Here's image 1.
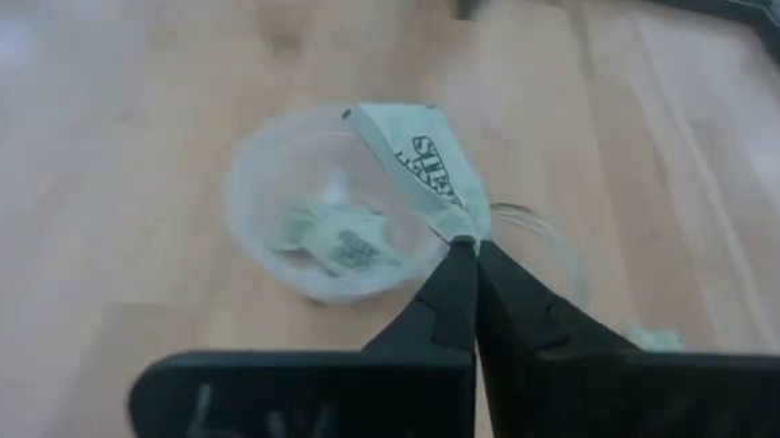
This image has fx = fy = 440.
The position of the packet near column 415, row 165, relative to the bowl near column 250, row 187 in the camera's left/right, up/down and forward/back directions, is 0.08 m right, 0.00 m up and 0.09 m back.
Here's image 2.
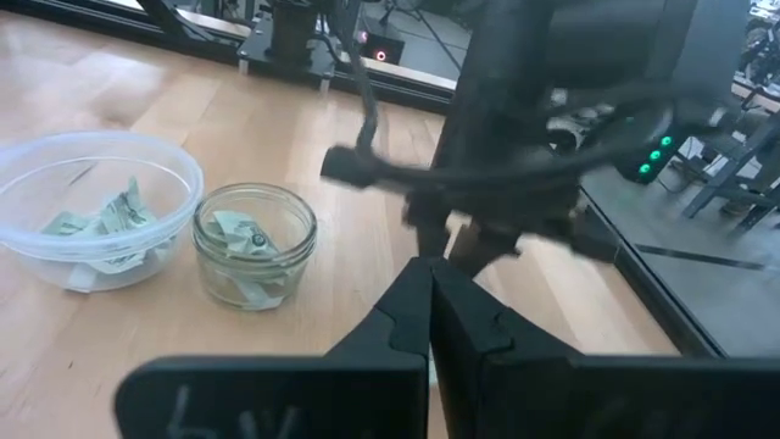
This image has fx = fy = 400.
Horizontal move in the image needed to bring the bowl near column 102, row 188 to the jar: right.
